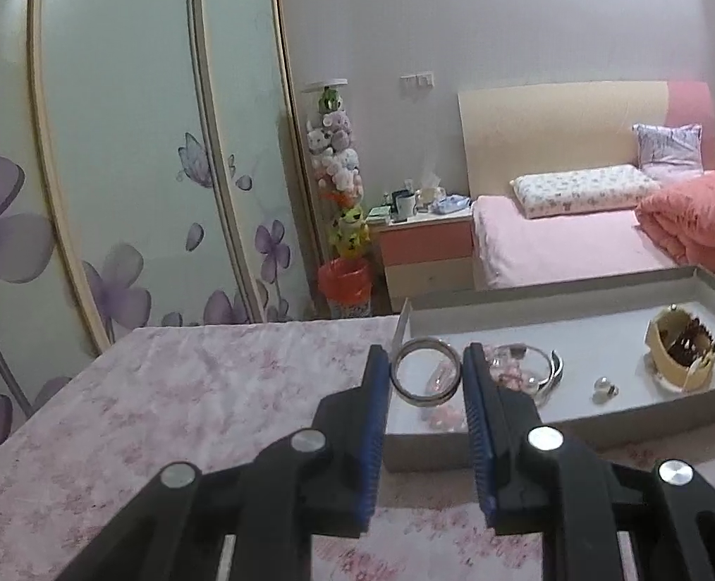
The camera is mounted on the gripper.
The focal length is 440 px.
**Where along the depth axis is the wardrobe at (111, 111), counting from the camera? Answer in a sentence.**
Its depth is about 0.96 m.

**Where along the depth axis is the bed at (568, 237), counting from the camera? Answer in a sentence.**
Its depth is about 1.41 m.

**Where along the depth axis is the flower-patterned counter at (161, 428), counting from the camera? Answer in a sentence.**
Its depth is about 0.35 m.

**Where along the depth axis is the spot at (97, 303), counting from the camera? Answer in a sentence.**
Its depth is about 0.92 m.

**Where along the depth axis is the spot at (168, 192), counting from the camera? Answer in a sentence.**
Its depth is about 1.24 m.

